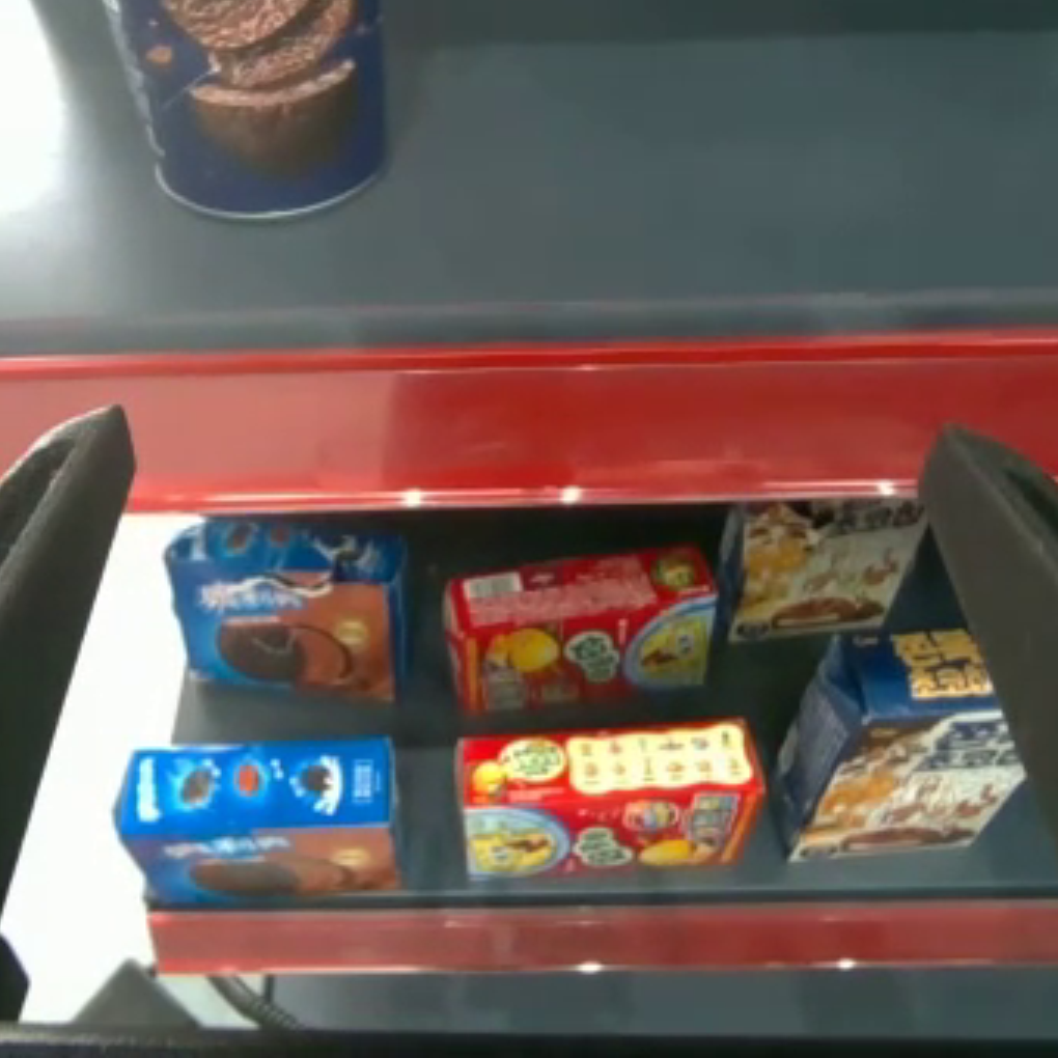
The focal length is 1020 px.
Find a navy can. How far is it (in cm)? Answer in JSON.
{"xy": [256, 63], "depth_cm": 23.7}
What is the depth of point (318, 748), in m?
0.499
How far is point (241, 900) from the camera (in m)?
0.528
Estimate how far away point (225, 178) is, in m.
0.257
